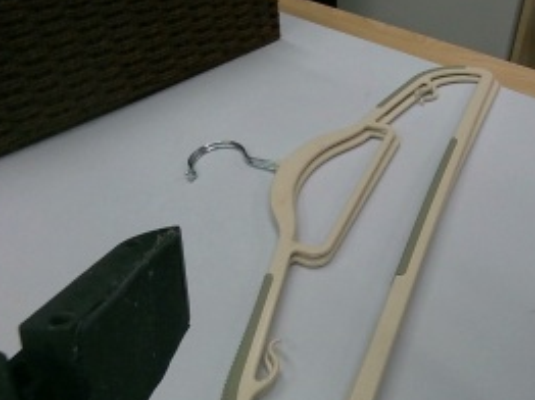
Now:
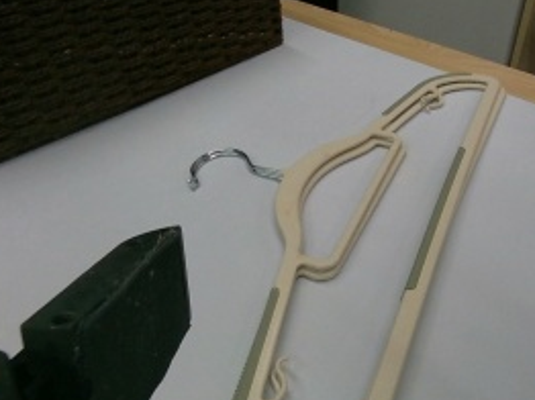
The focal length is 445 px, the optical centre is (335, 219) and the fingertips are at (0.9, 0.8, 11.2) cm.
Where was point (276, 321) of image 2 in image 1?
[270, 306]
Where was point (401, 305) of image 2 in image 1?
[390, 290]
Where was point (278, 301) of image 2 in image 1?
[272, 286]
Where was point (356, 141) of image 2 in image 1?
[350, 133]
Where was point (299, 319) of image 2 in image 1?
[291, 303]
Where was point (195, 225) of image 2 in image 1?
[191, 215]
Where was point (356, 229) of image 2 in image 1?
[348, 218]
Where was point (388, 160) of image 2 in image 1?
[382, 151]
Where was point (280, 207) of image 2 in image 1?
[275, 196]
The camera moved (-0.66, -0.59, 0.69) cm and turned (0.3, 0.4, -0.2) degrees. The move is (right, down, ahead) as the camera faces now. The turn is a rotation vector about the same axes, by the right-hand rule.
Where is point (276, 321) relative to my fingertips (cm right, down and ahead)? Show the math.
Match in image 1: (270, 306)
Lens distortion: small
Without the rotation = (270, 306) rotated by (-0.3, -0.4, 0.2) degrees = (266, 308)
Disparity in y = 308 - 321 = -13 px
Pixels from centre = 308 - 219 = 89 px
Depth = (focal length · move down - pixels from centre · move ahead) / disparity = (445 · (-0.59) - 89 · 0.69) / (-13) = (-262.55 - 61.41) / (-13) = -323.96 / (-13) = 24.9 cm
Right of the camera = (x - centre x) · depth / focal length = (276 - 335) · 24.9 / 445 = -3.3 cm
Down from the camera = (y - centre y) · depth / focal length = (321 - 219) · 24.9 / 445 = 5.7 cm
From the fingertips = (right, down, depth) - fingertips = (-3.3, 5.7, 24.9) - (0.9, 0.8, 11.2) = (-4.2, 4.9, 13.7) cm
Would closing now pinch that exact spot? no
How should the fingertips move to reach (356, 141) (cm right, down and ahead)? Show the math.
Match in image 1: (350, 133)
Lens distortion: small
Without the rotation = (350, 133) rotated by (-0.3, -0.4, 0.2) degrees = (347, 135)
Disparity in x = 347 - 356 = -9 px, too small to triangulate
Depth by eye ≈ 36.2 cm
Right of the camera = (x - centre x) · depth / focal length = (356 - 335) · 36.2 / 445 = 1.7 cm
Down from the camera = (y - centre y) · depth / focal length = (141 - 219) · 36.2 / 445 = -6.3 cm
From the fingertips = (right, down, depth) - fingertips = (1.7, -6.3, 36.2) - (0.9, 0.8, 11.2) = (0.8, -7.1, 25.0) cm
Would closing now pinch that exact spot? no
